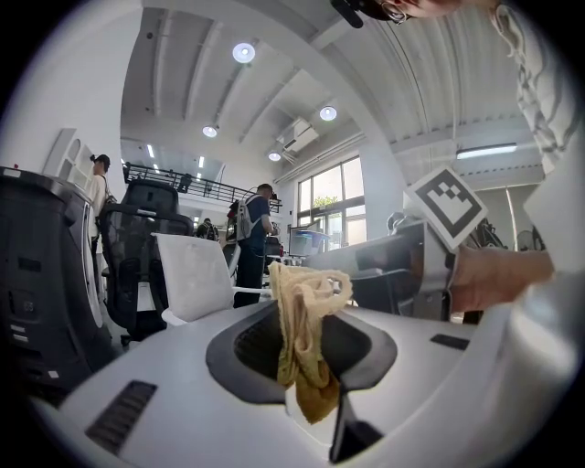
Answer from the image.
Input: Would the spot at (x=173, y=227) be farther from the viewpoint than the cloth seen at (x=301, y=307)? Yes or no?
Output: yes
Input: Which has the lower depth value, the spot at (x=176, y=180) or the spot at (x=284, y=356)?
Output: the spot at (x=284, y=356)
Input: From the cloth seen at (x=301, y=307), how far is the spot at (x=249, y=115)?
Output: approx. 20.8 ft
Input: What's the distance from my viewpoint to the spot at (x=374, y=203)?
Output: approx. 12.0 ft
Input: Distance of the spot at (x=339, y=156) from the lens?
Output: approx. 15.6 ft
Input: Tell me the distance between the camera and the spot at (x=249, y=115).
Output: approx. 13.8 ft
